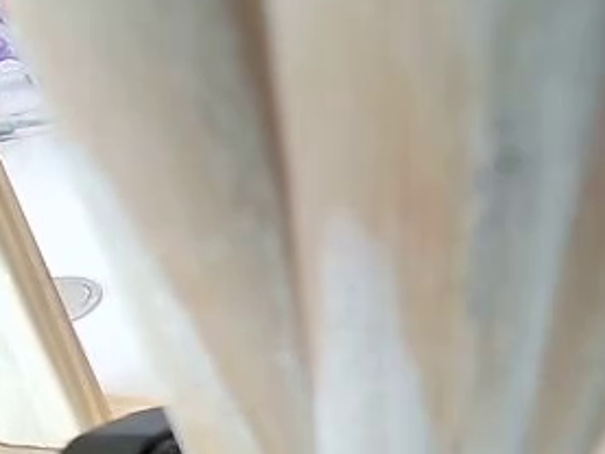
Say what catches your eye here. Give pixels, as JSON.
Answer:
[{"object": "leg", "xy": [416, 234]}]

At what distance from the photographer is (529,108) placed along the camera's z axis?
0.134ft

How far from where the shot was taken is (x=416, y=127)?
43mm

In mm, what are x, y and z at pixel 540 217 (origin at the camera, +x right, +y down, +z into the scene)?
(15, -1, 42)

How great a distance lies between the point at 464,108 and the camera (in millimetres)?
42

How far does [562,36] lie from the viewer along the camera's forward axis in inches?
1.56

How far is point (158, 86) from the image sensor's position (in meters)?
0.048

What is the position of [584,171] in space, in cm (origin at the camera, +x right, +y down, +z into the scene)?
(1.8, -0.4, 4.1)

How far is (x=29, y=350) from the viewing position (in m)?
0.238

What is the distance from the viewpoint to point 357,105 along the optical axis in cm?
4.4

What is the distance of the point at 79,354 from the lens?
0.798 feet
